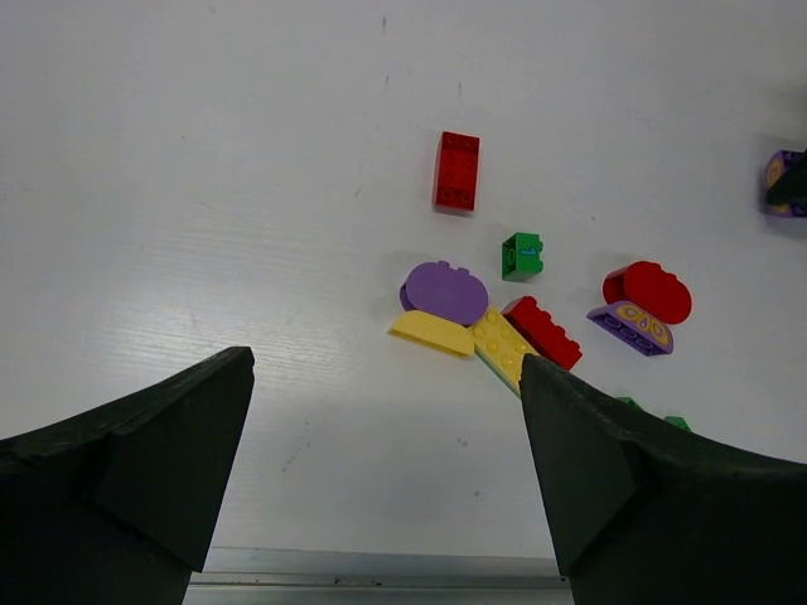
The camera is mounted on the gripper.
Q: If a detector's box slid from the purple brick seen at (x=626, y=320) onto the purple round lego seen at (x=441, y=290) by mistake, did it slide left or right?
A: left
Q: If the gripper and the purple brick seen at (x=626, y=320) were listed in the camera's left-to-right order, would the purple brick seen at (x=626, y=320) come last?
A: yes
